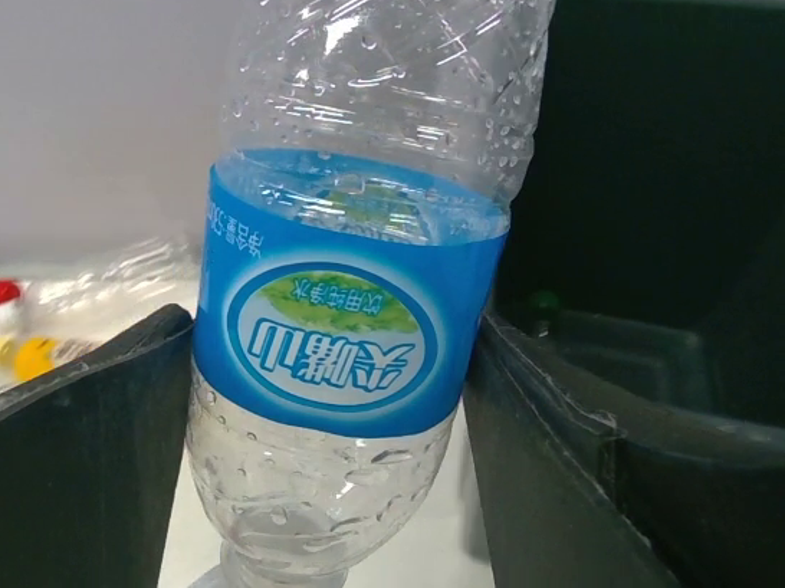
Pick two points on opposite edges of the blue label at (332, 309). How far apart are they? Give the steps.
Physical size ≈ 5.2 cm
Endpoints: (200, 290), (475, 330)
Apparent size = sqrt((475 - 200)^2 + (330 - 290)^2) = 278 px
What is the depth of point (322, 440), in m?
0.115
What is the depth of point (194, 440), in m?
0.133
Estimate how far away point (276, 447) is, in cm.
11.8
